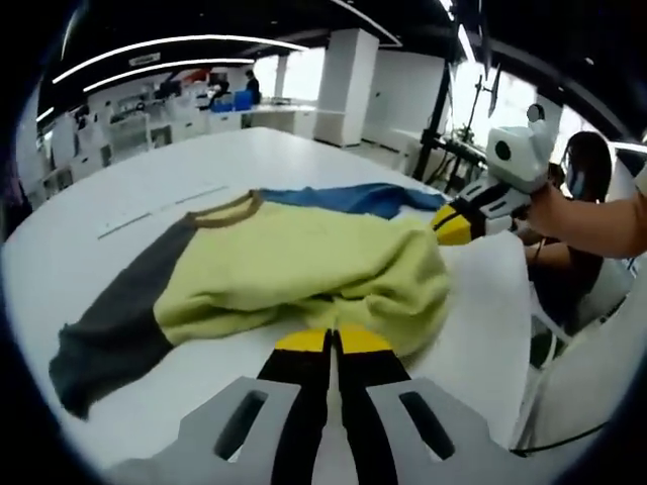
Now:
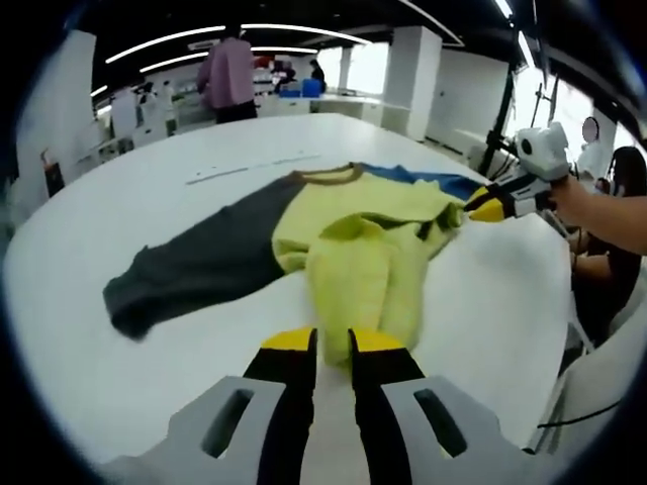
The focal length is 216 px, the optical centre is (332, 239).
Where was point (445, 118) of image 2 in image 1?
[381, 119]
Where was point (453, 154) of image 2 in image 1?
[388, 154]
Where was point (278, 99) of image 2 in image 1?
[210, 115]
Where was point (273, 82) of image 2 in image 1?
[208, 96]
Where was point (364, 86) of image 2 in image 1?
[299, 93]
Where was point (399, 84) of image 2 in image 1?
[334, 89]
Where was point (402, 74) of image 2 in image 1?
[337, 79]
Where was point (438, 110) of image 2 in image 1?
[373, 112]
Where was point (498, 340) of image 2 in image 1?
hidden
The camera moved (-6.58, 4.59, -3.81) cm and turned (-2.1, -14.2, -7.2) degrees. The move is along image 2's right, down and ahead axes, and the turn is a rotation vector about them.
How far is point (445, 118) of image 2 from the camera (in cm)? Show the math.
Match in image 1: (381, 119)
Lens distortion: too large to triangulate
Depth ≈ 371.0 cm
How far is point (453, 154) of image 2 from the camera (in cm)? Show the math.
Match in image 1: (388, 154)
Lens distortion: too large to triangulate
Depth ≈ 376.8 cm
